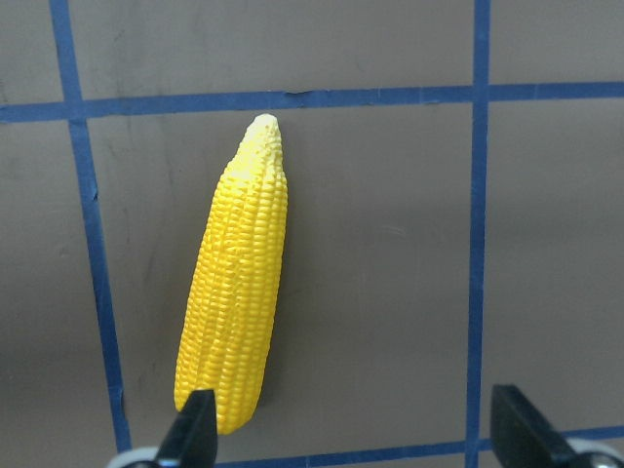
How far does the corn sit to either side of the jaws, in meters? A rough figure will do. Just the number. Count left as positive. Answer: 0.06
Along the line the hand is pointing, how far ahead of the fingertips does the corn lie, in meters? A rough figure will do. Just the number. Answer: 0.09
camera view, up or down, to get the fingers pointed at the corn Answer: up
